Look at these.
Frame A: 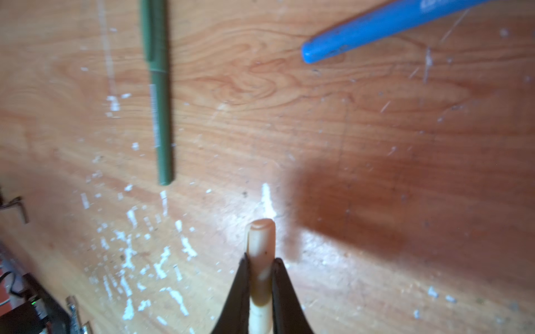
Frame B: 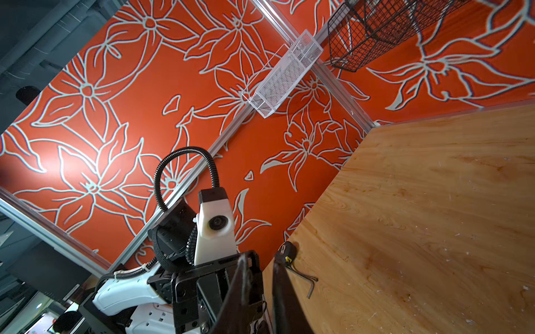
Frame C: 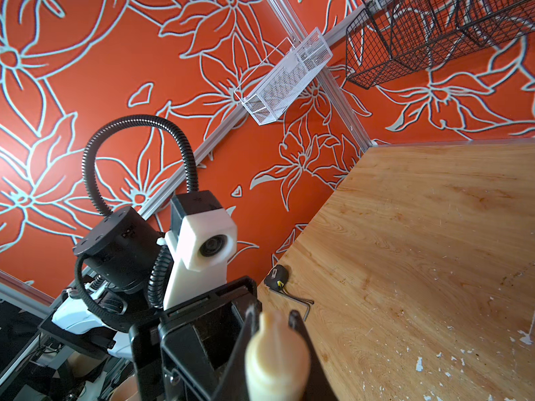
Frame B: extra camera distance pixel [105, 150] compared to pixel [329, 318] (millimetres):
237
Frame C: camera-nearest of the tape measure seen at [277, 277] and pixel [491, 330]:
pixel [491, 330]
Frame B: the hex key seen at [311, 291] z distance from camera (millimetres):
476
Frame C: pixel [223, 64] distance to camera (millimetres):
675
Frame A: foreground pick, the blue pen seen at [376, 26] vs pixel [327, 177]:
blue pen seen at [376, 26]
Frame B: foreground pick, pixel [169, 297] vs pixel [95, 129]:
pixel [169, 297]
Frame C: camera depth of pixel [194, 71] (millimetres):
651
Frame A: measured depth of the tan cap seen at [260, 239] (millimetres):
86
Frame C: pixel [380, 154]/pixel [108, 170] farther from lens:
pixel [380, 154]
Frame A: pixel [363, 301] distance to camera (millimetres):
105
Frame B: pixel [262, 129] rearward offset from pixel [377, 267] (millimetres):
344
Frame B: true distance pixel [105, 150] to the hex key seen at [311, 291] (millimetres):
757
